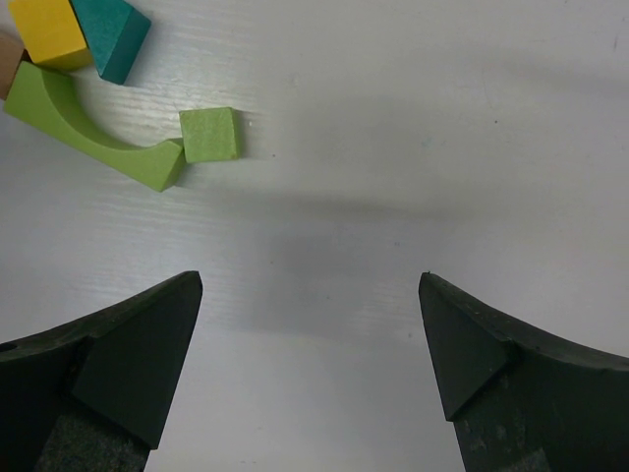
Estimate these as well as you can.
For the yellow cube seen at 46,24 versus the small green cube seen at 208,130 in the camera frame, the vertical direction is up.
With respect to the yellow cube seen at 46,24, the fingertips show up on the right side of the frame.
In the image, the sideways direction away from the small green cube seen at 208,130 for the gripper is right.
